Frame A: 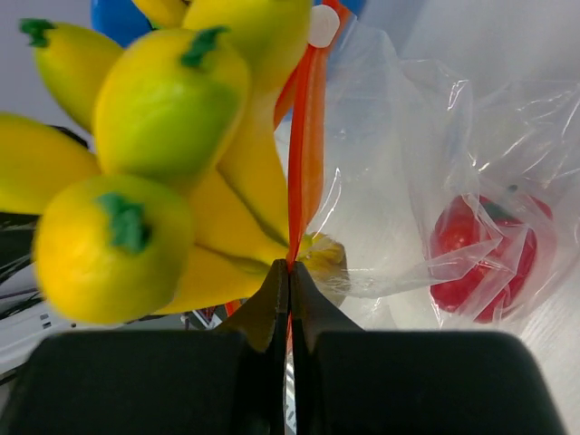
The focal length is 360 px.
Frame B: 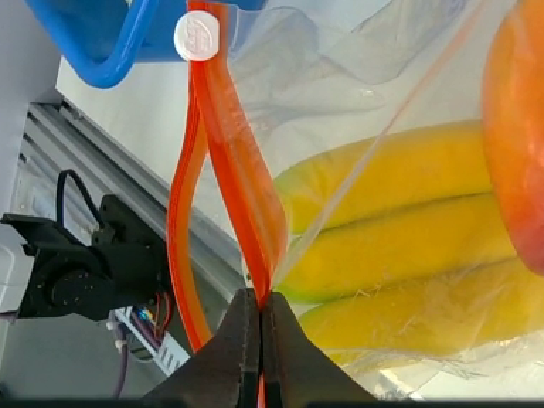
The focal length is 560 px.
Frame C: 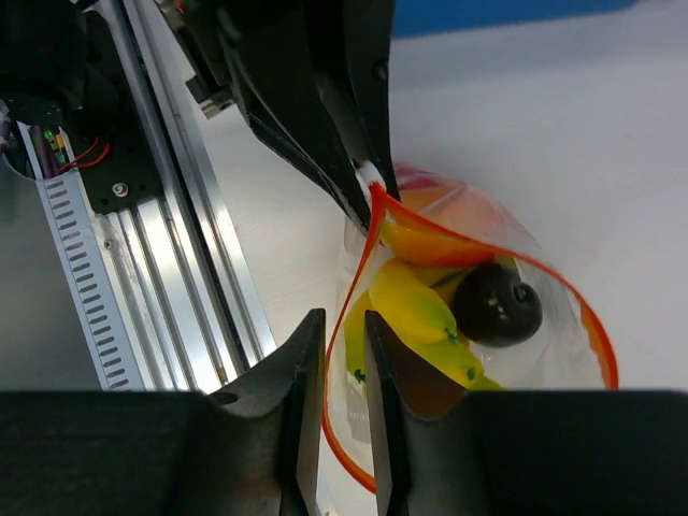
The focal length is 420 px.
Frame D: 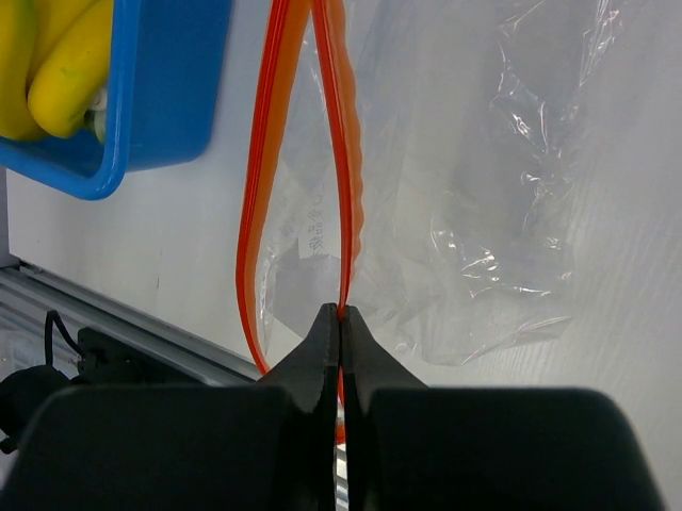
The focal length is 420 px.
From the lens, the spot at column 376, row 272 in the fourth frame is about 346 mm away.
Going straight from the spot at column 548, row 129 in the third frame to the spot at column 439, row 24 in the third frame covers 146 mm.
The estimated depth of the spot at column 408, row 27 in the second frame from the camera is 362 mm.
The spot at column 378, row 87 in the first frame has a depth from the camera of 339 mm.
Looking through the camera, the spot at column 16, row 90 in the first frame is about 508 mm away.
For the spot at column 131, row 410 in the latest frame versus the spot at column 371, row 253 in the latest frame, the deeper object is the spot at column 371, row 253 in the latest frame.
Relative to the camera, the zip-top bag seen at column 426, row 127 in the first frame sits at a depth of 314 mm.
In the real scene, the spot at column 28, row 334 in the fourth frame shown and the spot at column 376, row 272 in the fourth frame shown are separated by 544 mm, point to point.
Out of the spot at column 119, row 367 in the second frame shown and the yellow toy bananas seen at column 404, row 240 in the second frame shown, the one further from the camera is the spot at column 119, row 367 in the second frame shown.
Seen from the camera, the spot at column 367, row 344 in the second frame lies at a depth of 243 mm.
